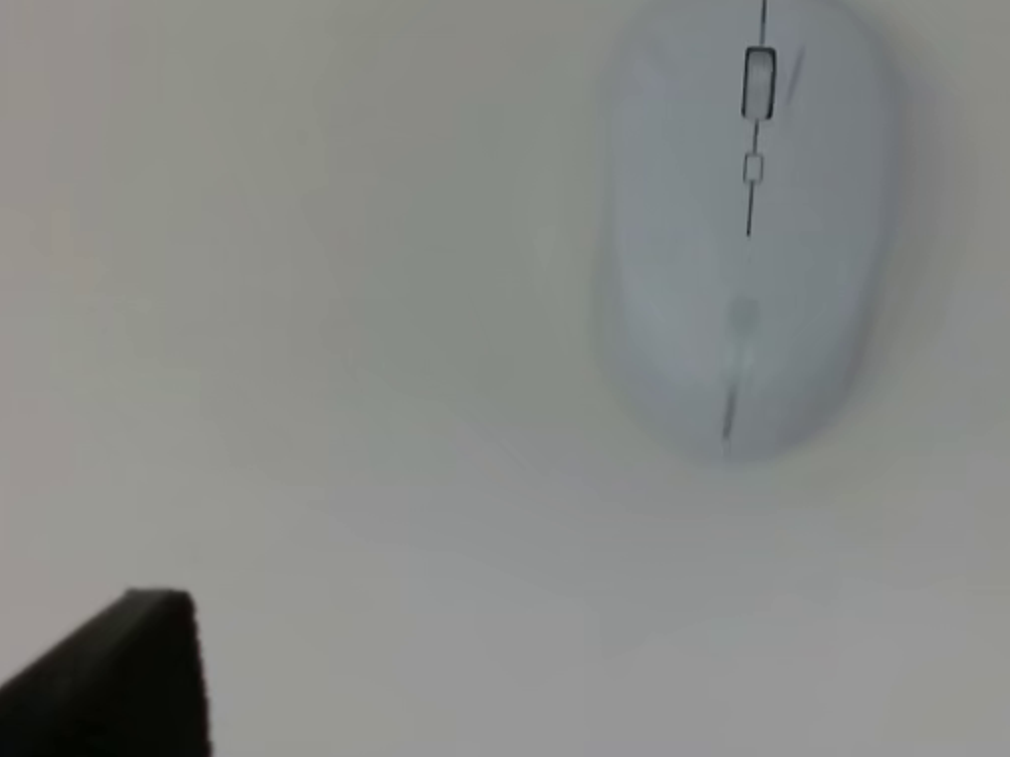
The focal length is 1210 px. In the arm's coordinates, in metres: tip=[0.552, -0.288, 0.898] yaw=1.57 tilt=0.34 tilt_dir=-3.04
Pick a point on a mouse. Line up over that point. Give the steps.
Mouse: at (744, 208)
Where the gripper would land: (602, 417)
Gap right in the picture ~ 0.032 m
Gap up in the picture ~ 0.048 m
Picture right, in the arm's axes = (cos(yaw), sin(yaw)) = (cos(1.57), sin(1.57)) = (0.001, 1.000)
Picture up, in the arm's axes = (-sin(yaw), cos(yaw)) = (-1.000, 0.001)
Move = gap right * picture right + gap up * picture up = 0.032 * (0.001, 1.000) + 0.048 * (-1.000, 0.001) = (-0.048, 0.032) m
New position = tip + move = (0.552, -0.288) + (-0.048, 0.032) = (0.504, -0.256) m
Length of the move = sqrt((-0.048)**2 + 0.032**2) = 0.058 m
Lined up to begin with (within 0.02 m)? 0.058 >= 0.02, so no
